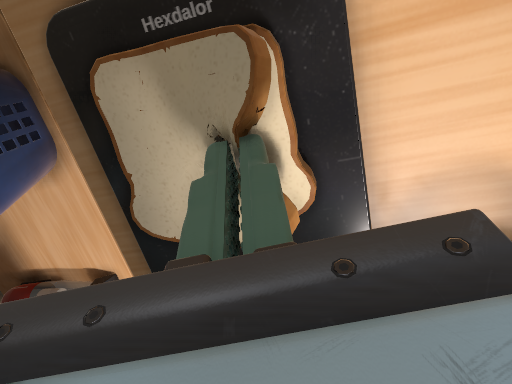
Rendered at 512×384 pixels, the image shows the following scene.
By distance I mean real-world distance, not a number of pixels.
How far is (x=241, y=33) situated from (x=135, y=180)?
103 mm

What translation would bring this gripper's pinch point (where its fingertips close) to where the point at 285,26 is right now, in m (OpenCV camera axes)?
(0.024, -0.068, 0.010)

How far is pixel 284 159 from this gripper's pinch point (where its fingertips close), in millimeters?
37

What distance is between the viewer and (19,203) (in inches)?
36.33

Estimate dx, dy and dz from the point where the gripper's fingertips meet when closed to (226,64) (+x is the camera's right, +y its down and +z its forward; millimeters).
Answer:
(-4, -38, -16)

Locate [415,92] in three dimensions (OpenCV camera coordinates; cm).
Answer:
(9.2, -5.7, 18.2)

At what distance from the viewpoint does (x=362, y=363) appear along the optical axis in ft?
0.147

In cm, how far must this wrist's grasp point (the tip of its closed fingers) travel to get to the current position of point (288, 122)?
3.7

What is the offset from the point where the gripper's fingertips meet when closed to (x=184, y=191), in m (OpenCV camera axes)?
(-0.032, 0.017, 0.028)

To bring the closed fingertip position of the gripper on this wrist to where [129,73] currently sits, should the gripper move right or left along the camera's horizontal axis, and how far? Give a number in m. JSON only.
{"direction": "left", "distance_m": 0.055}

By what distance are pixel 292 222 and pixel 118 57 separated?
4.66 inches

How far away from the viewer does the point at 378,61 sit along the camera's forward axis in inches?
6.99

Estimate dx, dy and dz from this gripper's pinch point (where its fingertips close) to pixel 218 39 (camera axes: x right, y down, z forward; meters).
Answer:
(-0.008, -0.048, -0.016)

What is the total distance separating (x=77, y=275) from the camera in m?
1.016

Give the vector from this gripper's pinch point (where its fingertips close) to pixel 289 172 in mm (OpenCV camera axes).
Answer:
(28, 6, 30)

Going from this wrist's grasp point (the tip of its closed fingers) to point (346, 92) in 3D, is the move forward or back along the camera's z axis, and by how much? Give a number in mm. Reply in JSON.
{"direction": "forward", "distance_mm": 19}

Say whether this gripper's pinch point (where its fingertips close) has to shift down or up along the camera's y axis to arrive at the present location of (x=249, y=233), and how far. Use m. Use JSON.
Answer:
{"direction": "down", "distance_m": 0.029}

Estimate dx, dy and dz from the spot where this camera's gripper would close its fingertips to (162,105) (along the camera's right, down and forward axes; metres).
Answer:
(-0.039, -0.027, 0.008)

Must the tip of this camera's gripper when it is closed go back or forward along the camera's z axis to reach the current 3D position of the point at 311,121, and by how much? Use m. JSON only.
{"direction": "forward", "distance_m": 0.028}

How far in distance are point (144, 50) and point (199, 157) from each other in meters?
0.057
